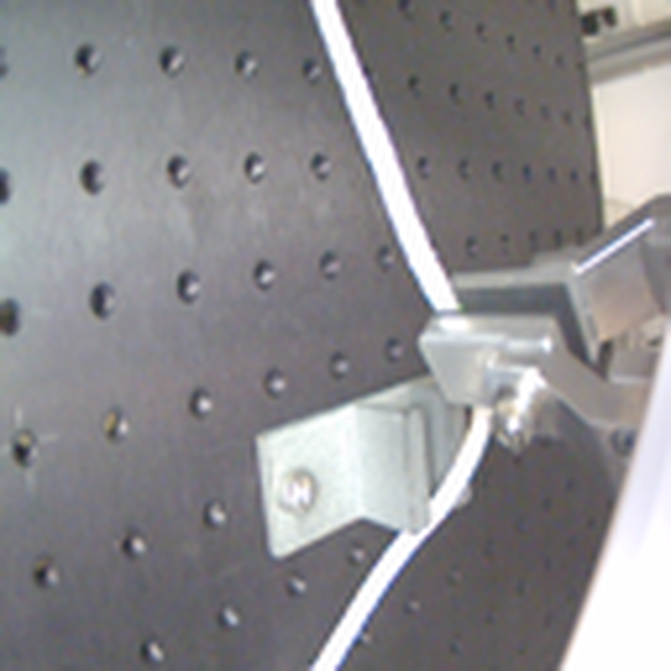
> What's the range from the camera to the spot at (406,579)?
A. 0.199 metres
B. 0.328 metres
A
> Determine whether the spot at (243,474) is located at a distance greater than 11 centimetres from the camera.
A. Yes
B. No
A
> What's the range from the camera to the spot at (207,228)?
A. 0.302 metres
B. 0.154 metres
B
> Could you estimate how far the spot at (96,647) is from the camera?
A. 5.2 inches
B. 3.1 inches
A
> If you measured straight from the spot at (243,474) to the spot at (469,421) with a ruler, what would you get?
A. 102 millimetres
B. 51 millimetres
A
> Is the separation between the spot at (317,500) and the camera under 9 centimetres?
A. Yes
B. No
B
